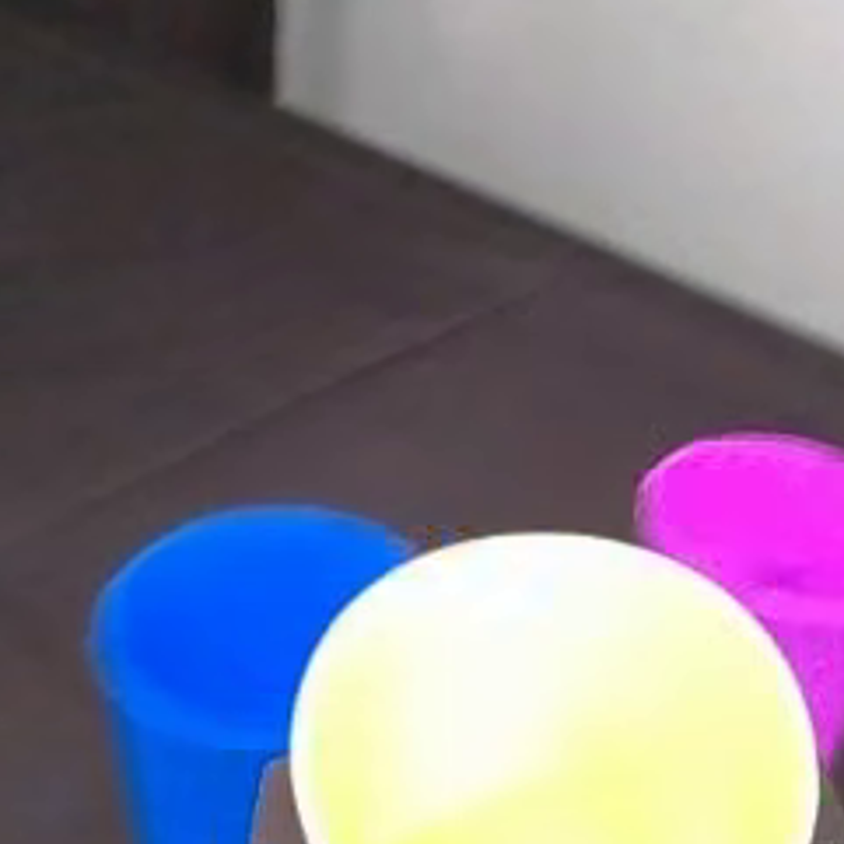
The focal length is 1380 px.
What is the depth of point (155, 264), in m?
0.56
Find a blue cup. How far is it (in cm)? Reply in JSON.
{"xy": [232, 667], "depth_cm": 29.6}
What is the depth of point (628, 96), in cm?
90.8
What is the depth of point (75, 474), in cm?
42.7
